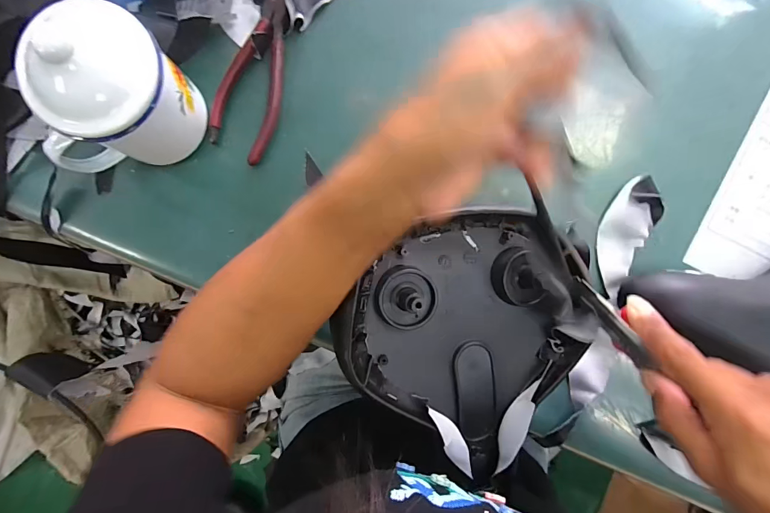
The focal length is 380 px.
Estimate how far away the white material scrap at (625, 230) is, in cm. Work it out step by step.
Endpoints: (653, 179), (599, 275)
Actual size ≈ 9.2 cm
Apparent size = √((653 − 599)² + (275 − 179)²) = 110 px
Distance = focal length × actual size / apparent size = 380 × 9.2 / 110 = 31.8 cm
